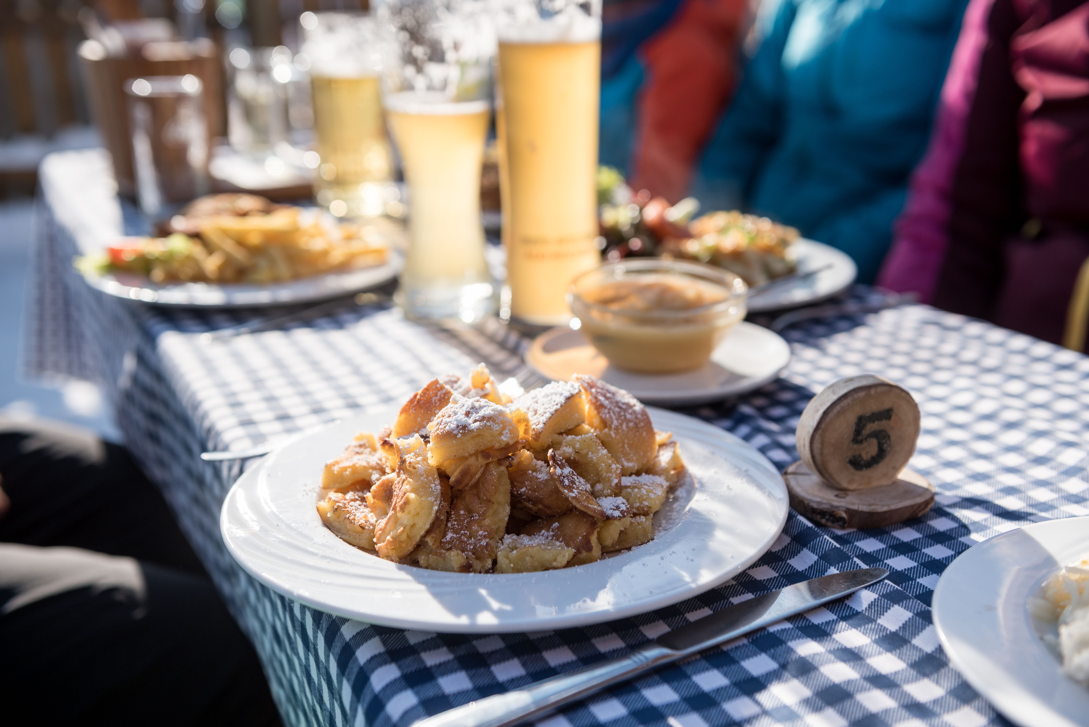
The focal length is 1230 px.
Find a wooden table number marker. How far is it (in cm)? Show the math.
Location: (858, 456)
Edges: (853, 527), (865, 374)
Size in the image = sqrt((865 - 853)^2 + (527 - 374)^2) = 153 px
Actual size ≈ 8.0 cm
Depth = focal length * actual size / size in the image = 1230 * 8.0 / 153 = 64.3 cm
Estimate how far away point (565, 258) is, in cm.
91.7
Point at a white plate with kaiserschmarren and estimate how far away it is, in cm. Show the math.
Location: (503, 508)
Edges: (220, 521), (786, 500)
Size in the image = sqrt((786 - 220)^2 + (521 - 500)^2) = 566 px
Actual size ≈ 26.7 cm
Depth = focal length * actual size / size in the image = 1230 * 26.7 / 566 = 58.0 cm
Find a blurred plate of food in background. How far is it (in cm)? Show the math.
Location: (246, 256)
Edges: (76, 266), (396, 246)
Size in the image = sqrt((396 - 76)^2 + (266 - 246)^2) = 321 px
Actual size ≈ 26.7 cm
Depth = focal length * actual size / size in the image = 1230 * 26.7 / 321 = 102.3 cm
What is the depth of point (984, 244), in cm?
144.0
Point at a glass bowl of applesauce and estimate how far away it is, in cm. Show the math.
Location: (657, 312)
Edges: (572, 310), (744, 312)
Size in the image = sqrt((744 - 572)^2 + (312 - 310)^2) = 172 px
Actual size ≈ 11.1 cm
Depth = focal length * actual size / size in the image = 1230 * 11.1 / 172 = 79.4 cm
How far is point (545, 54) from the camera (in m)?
0.85
